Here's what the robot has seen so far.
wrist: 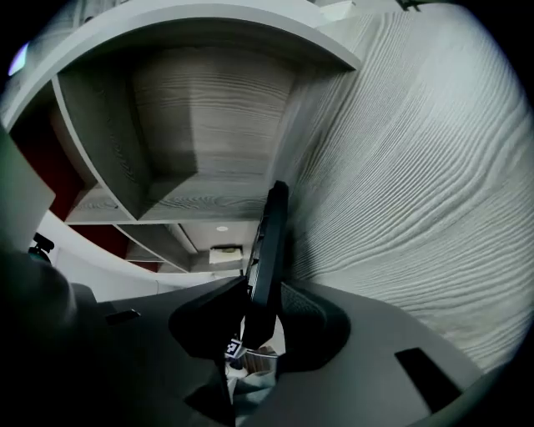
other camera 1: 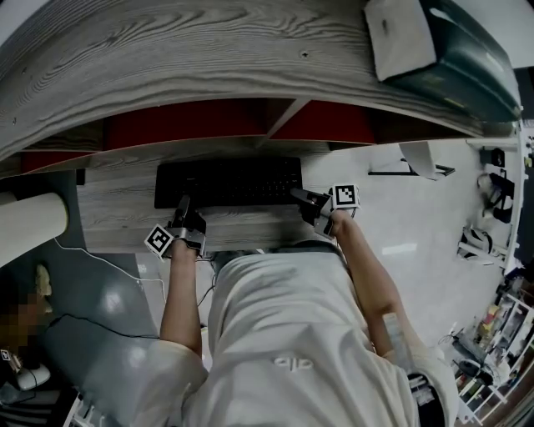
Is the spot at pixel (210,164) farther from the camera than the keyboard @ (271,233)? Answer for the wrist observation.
yes

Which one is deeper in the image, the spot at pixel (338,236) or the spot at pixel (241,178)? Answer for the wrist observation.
The spot at pixel (241,178) is more distant.

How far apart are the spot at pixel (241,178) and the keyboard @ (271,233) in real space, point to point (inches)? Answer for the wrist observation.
About 8.5 inches, straight-line.

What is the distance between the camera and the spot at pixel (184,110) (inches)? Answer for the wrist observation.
Somewhere near 6.2 inches.

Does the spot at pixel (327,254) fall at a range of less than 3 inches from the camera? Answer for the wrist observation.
no

